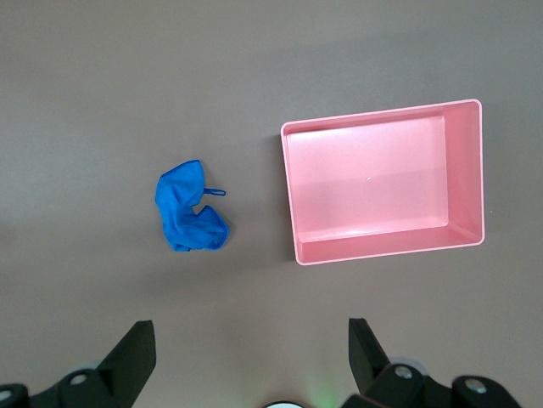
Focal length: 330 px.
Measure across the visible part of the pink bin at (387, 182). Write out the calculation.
Actual size ≈ 33.1 cm
Edges: (289, 194), (481, 171)
Size in the image = √((481 − 289)² + (194 − 171)²) = 193 px
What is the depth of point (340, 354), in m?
0.698
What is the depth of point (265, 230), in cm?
65.7
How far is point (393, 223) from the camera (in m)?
0.647
